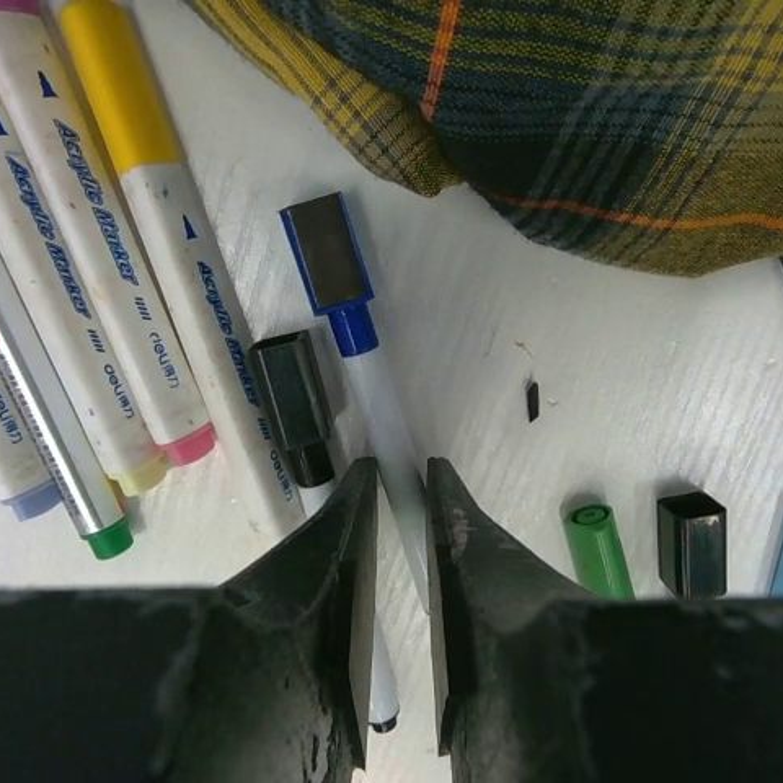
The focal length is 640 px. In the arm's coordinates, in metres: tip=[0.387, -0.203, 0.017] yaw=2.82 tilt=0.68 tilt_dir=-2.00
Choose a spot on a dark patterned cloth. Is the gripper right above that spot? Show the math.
Dark patterned cloth: pixel (692, 137)
Spot straight below the gripper: (400, 472)
Gap right in the picture ≈ 0.041 m
Gap up in the picture ≈ 0.066 m
Picture right, in the arm's axes = (cos(yaw), sin(yaw)) = (cos(2.82), sin(2.82)) = (-0.949, 0.316)
Picture up, in the arm's axes = (-sin(yaw), cos(yaw)) = (-0.316, -0.949)
Move = gap right * picture right + gap up * picture up = 0.041 * (-0.949, 0.316) + 0.066 * (-0.316, -0.949) = (-0.060, -0.050) m
Goal = tip + move = (0.387, -0.203) + (-0.060, -0.050) = (0.327, -0.253) m
Distance to move = sqrt((-0.060)^2 + (-0.050)^2) = 0.078 m
Lined up (within 0.02 m)? 0.078 >= 0.02, so no
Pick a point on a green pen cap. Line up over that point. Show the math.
Green pen cap: pixel (591, 530)
Spot straight below the gripper: (400, 472)
Gap right in the picture ≈ 0.044 m
Gap up in the picture ≈ -0.015 m
Picture right, in the arm's axes = (cos(yaw), sin(yaw)) = (cos(2.82), sin(2.82)) = (-0.949, 0.316)
Picture up, in the arm's axes = (-sin(yaw), cos(yaw)) = (-0.316, -0.949)
Move = gap right * picture right + gap up * picture up = 0.044 * (-0.949, 0.316) + (-0.015) * (-0.316, -0.949) = (-0.037, 0.028) m
Goal = tip + move = (0.387, -0.203) + (-0.037, 0.028) = (0.350, -0.175) m
Distance to move = sqrt((-0.037)^2 + 0.028^2) = 0.046 m
Already lined up (within 0.02 m)? 0.046 >= 0.02, so no
